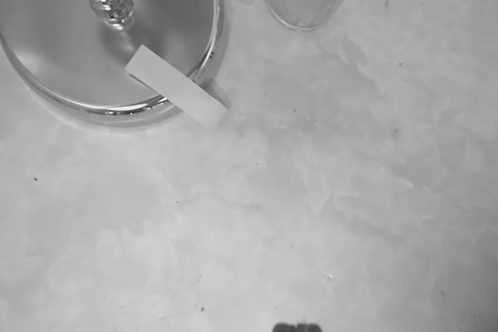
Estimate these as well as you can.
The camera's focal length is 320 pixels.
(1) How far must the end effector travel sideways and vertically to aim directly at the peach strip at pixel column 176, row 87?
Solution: Adjust 72 mm to the left and 24 mm up.
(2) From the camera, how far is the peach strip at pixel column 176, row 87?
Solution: The depth is 214 mm.
